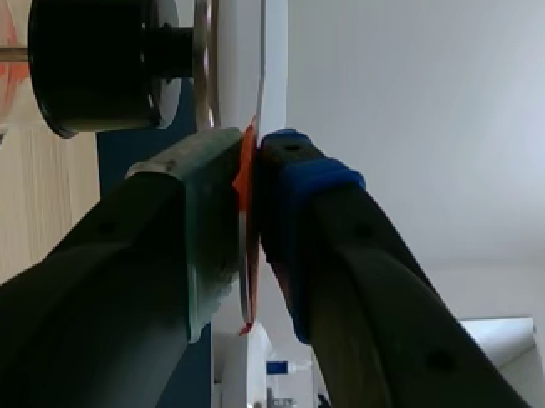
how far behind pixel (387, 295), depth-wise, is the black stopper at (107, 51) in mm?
about 57 mm
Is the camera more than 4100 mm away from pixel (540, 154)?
no
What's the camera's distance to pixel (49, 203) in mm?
about 453 mm
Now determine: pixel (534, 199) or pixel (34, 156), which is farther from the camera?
pixel (534, 199)
